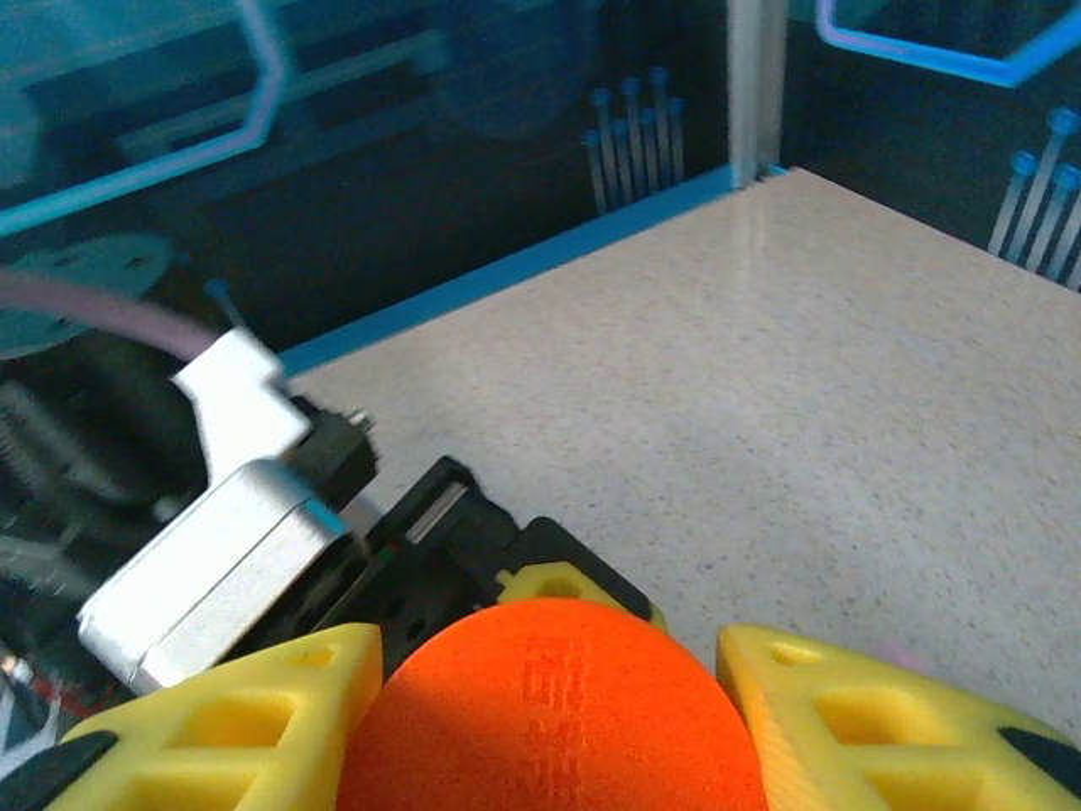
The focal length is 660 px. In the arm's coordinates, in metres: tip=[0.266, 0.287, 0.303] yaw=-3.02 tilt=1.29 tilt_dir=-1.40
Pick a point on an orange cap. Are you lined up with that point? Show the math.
Orange cap: at (553, 705)
Going straight down, the gripper lands at: (552, 657)
Error right in the image ≈ 0.003 m
Error up in the image ≈ -0.012 m
Image right, in the arm's axes = (cos(yaw), sin(yaw)) = (cos(-3.02), sin(-3.02)) = (-0.993, -0.121)
Image up, in the arm's axes = (-sin(yaw), cos(yaw)) = (0.121, -0.993)
Move = error right × image right + error up × image up = 0.003 × (-0.993, -0.121) + (-0.012) × (0.121, -0.993) = (-0.004, 0.012) m
New position = tip + move = (0.266, 0.287) + (-0.004, 0.012) = (0.262, 0.299) m
Distance to move = √((-0.004)² + 0.012²) = 0.013 m
Lined up (within 0.02 m)? 0.013 < 0.02, so yes
